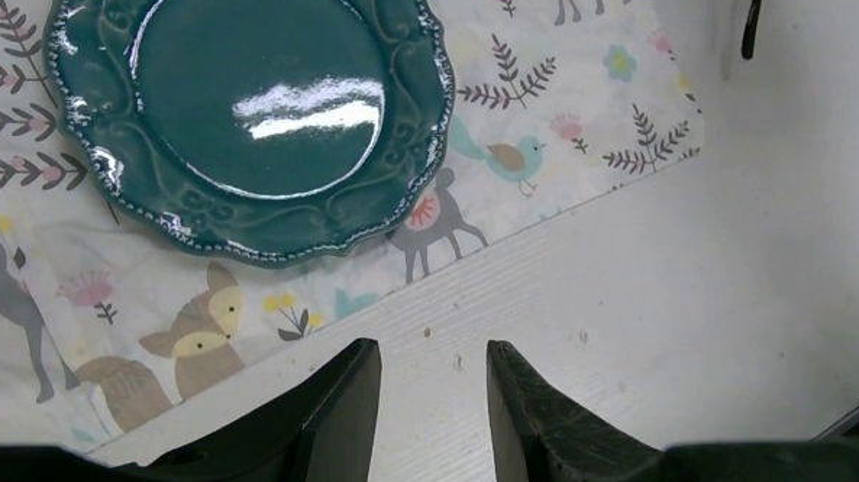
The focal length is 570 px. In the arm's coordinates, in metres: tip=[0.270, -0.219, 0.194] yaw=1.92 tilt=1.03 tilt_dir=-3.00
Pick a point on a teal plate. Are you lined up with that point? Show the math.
Teal plate: at (255, 81)
Where the gripper would land if lowered vertically: (336, 348)
Offset right in the image ≈ -0.049 m
Offset up in the image ≈ 0.144 m
Image right, in the arm's axes = (cos(yaw), sin(yaw)) = (cos(1.92), sin(1.92)) = (-0.342, 0.940)
Image up, in the arm's axes = (-sin(yaw), cos(yaw)) = (-0.940, -0.342)
Move = offset right · image right + offset up · image up = -0.049 · (-0.342, 0.940) + 0.144 · (-0.940, -0.342) = (-0.119, -0.095) m
New position = tip + move = (0.270, -0.219) + (-0.119, -0.095) = (0.151, -0.314) m
Distance to move = √((-0.119)² + (-0.095)²) = 0.152 m
Lined up (within 0.02 m)? 0.152 ≥ 0.02, so no
